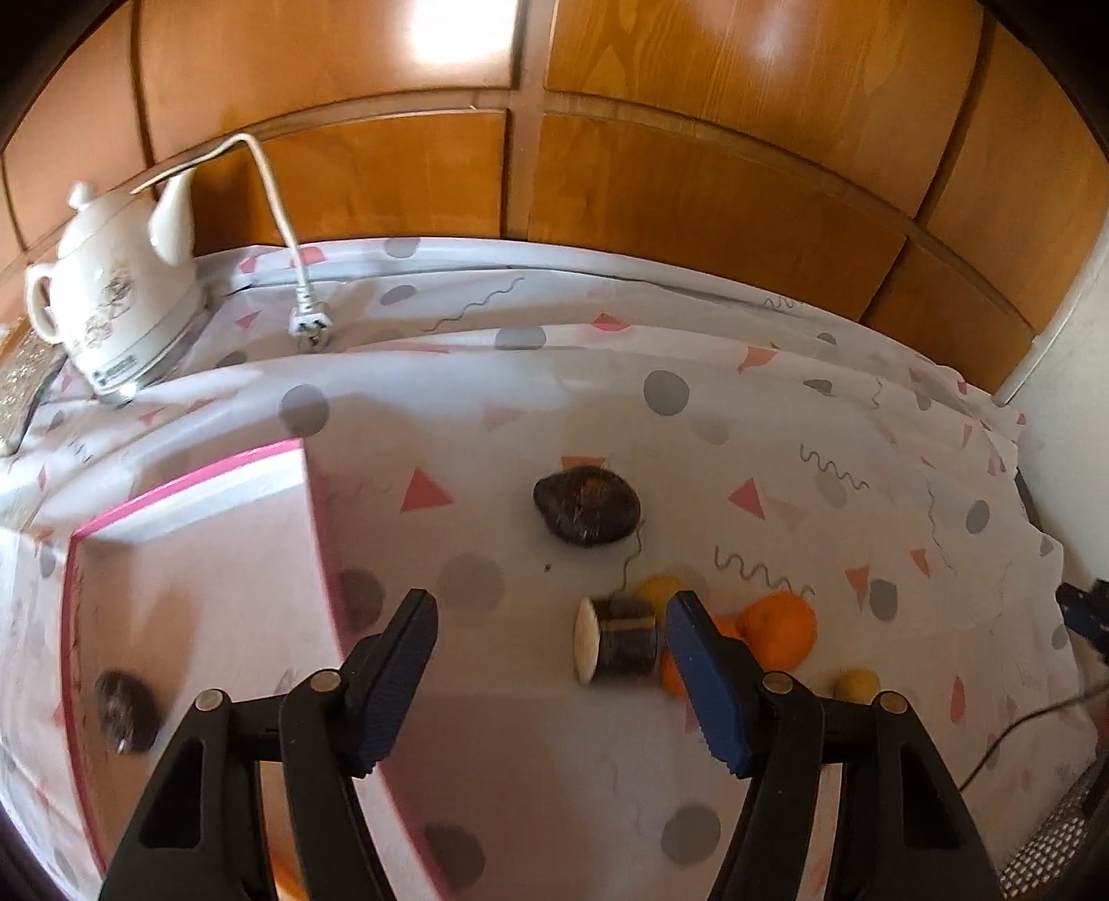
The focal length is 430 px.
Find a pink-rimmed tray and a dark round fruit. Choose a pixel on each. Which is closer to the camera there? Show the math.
Pink-rimmed tray: at (188, 478), depth: about 16.1 cm
Dark round fruit: at (586, 510), depth: about 19.1 cm
Depths: 16.1 < 19.1
Closer to the camera: pink-rimmed tray
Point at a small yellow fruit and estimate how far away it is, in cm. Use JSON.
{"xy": [857, 684], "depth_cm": 16.0}
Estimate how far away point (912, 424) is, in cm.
28.3
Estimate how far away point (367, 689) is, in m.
0.070
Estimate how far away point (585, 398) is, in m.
0.255
